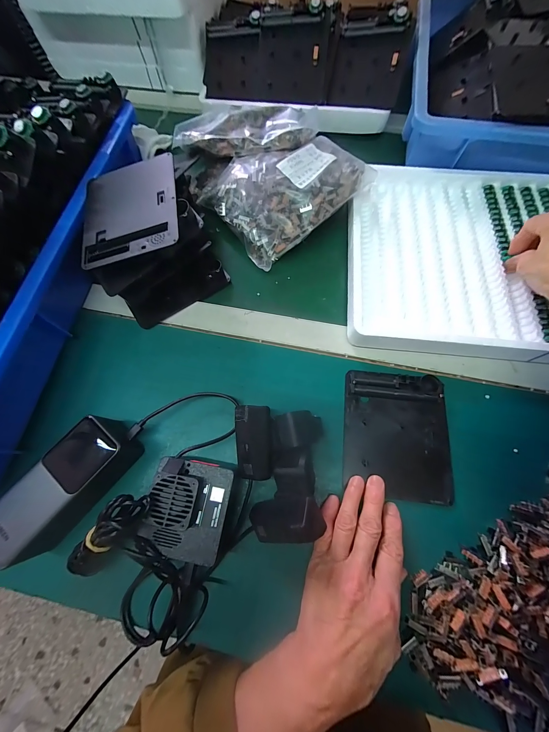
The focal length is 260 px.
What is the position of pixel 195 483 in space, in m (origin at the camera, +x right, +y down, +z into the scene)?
(-0.067, 0.100, 0.222)

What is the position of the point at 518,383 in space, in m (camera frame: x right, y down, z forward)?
(0.285, 0.021, 0.303)

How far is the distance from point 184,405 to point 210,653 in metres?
0.250

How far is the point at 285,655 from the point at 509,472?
27.4 cm

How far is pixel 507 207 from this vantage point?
36.5 cm

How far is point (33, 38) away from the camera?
0.491m

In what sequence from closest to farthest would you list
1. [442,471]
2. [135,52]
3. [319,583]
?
[319,583], [442,471], [135,52]

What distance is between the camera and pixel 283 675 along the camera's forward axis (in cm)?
20.4

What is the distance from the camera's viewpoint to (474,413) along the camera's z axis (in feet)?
0.957

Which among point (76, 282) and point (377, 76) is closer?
point (76, 282)

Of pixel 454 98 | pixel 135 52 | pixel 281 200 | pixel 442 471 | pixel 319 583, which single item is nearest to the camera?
pixel 319 583

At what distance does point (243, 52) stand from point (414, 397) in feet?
2.043

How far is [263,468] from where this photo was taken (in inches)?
9.73

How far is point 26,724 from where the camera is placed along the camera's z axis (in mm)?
758

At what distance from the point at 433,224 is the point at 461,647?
1.522ft

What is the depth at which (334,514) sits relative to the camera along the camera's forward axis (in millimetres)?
250

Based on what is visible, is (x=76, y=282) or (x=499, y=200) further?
(x=499, y=200)

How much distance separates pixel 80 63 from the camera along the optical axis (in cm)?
50.9

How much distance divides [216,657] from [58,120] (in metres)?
0.607

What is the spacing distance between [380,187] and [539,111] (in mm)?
192

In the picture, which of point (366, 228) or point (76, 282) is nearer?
point (76, 282)

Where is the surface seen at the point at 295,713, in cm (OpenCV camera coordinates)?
(1.5, 25.2, 18.8)

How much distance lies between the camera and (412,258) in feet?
1.116
